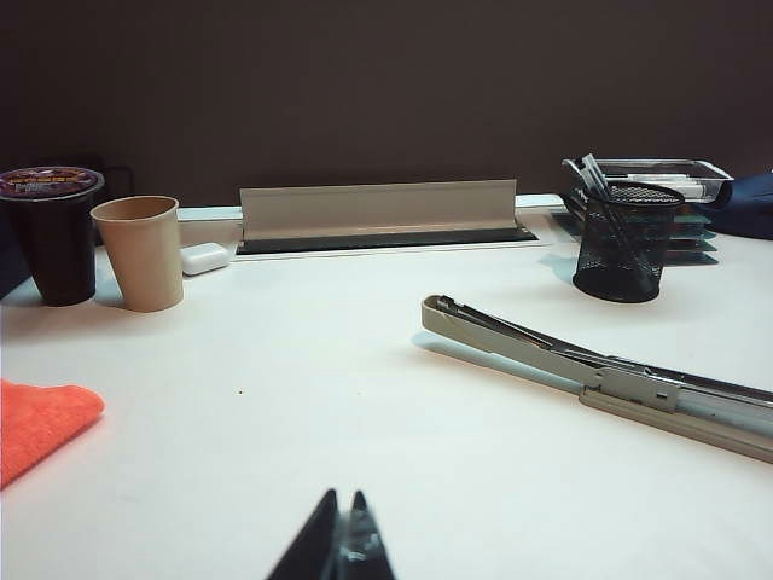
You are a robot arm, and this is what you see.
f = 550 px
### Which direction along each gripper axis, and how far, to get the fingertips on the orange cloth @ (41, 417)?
left by 21.4 centimeters, down by 15.6 centimeters and forward by 19.6 centimeters

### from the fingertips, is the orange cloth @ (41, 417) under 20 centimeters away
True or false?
false

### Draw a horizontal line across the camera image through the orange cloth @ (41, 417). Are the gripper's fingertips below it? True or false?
true

